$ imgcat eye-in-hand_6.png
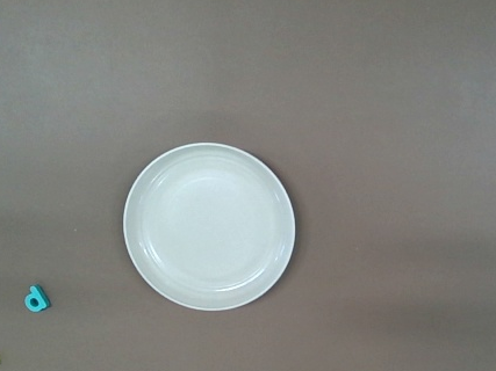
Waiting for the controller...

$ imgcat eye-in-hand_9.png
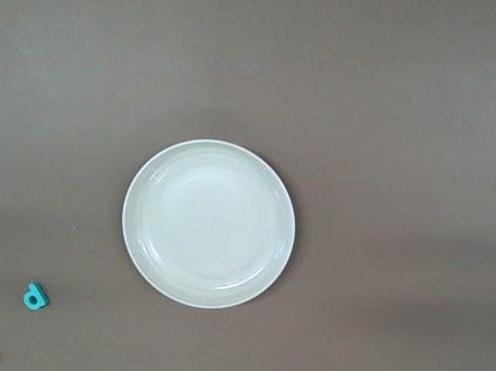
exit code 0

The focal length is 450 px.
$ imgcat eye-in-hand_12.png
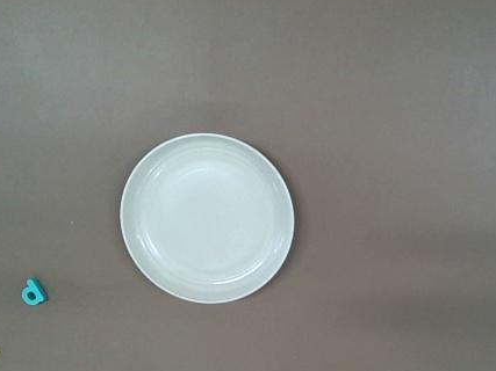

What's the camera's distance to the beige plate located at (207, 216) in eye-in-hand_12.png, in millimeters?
The depth is 535 mm.
